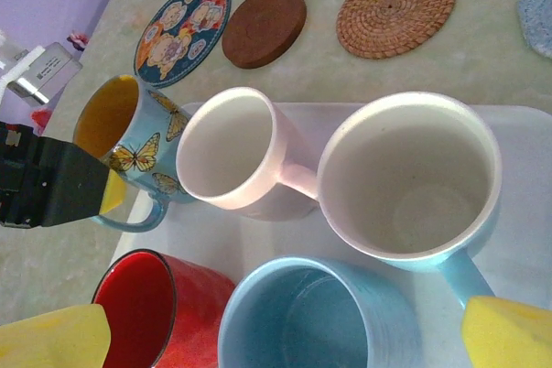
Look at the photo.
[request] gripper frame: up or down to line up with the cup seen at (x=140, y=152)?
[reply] Down
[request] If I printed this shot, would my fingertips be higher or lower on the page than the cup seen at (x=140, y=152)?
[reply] Lower
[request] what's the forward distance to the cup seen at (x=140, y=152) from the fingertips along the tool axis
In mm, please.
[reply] 193 millimetres
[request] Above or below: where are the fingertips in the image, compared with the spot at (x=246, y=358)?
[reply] Above
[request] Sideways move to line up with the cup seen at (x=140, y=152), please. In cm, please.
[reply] Left 11.0 centimetres
